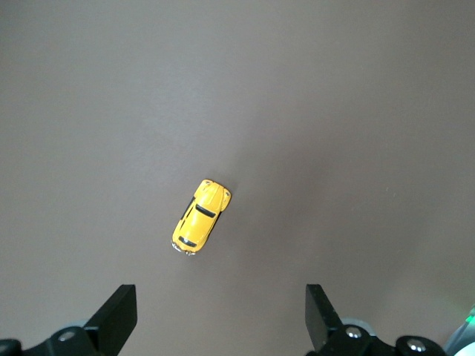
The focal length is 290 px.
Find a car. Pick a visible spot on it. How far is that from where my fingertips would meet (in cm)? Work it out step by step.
Where the fingertips would meet: at (221, 289), depth ≈ 16.4 cm
Car: at (200, 217), depth ≈ 38.7 cm
Forward = object depth - fingertip depth = 38.7 - 16.4 = 22.3 cm
Right of the fingertips ≈ -4.2 cm
Down from the fingertips ≈ -1.3 cm
Total distance = √(forward² + right² + down²) = √(22.3² + (-4.2)² + (-1.3)²) = 22.7 cm
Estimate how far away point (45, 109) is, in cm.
38.3
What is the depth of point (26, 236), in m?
0.40
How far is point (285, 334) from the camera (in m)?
0.45
